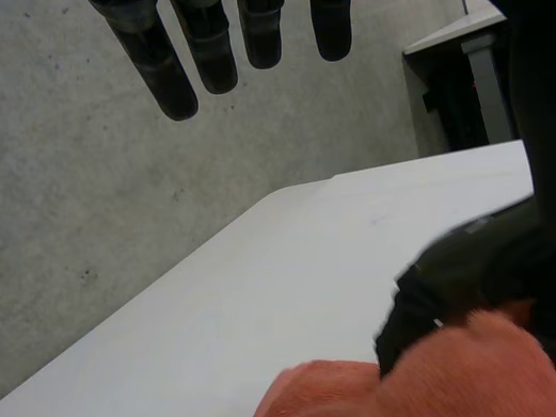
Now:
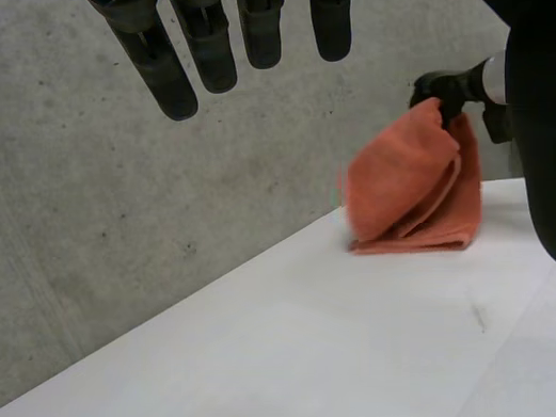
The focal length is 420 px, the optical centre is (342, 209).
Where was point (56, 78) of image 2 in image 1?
out of view
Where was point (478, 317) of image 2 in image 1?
hidden
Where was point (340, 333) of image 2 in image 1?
[270, 345]
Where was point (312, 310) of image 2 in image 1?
[236, 324]
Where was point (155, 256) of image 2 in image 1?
[46, 290]
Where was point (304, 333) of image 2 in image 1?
[231, 351]
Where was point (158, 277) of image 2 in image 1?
[54, 314]
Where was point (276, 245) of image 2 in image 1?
[191, 256]
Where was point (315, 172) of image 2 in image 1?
[223, 172]
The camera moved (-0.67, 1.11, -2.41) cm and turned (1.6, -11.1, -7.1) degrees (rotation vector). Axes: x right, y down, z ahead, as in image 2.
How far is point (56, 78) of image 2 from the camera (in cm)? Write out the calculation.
In image 1: out of view, so can't triangulate
Depth ~ 59.1 cm
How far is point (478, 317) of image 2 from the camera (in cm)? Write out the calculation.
In image 1: hidden, so can't triangulate
Depth ~ 39.0 cm
